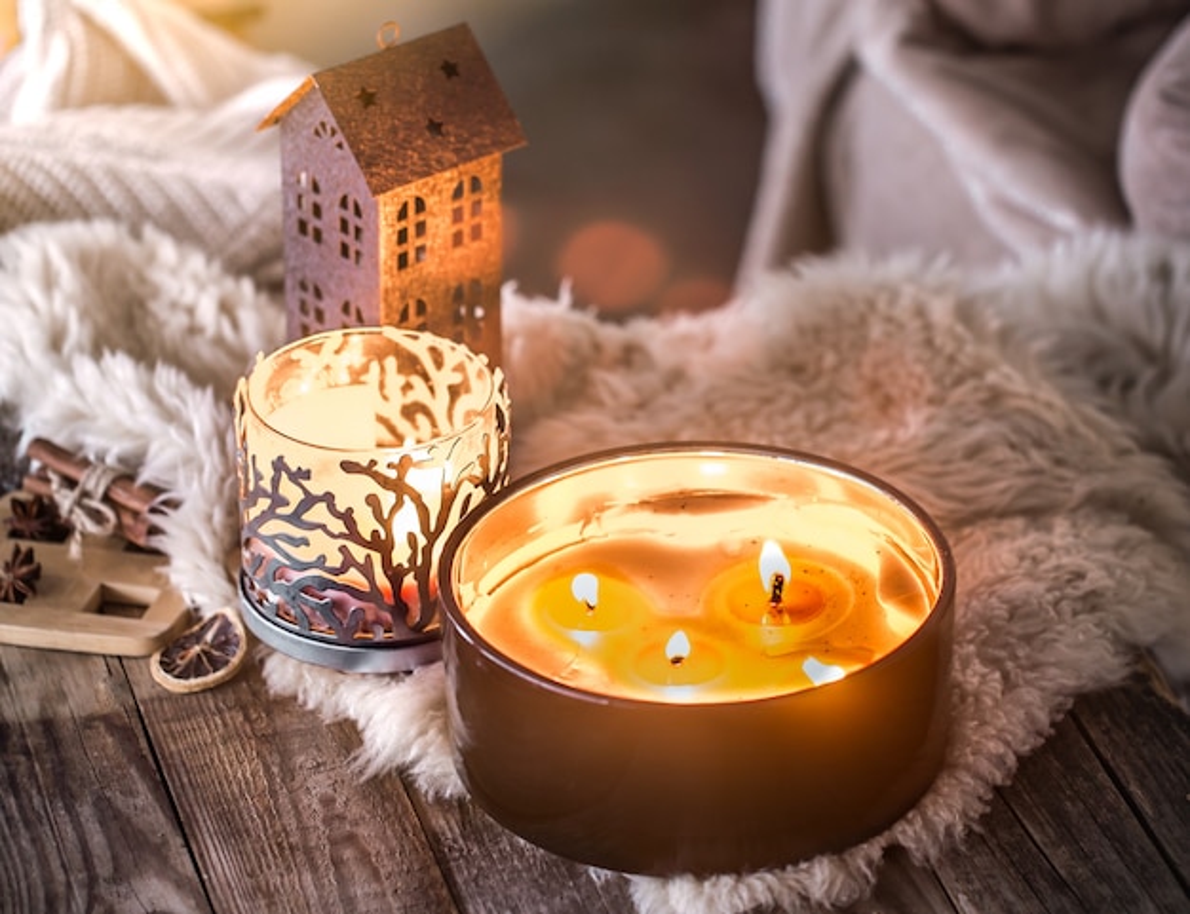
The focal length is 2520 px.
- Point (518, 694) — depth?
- Approx. 894 mm
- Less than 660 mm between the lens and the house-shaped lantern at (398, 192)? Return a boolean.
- False
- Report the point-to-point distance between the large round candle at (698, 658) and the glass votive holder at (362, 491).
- Approx. 156 mm
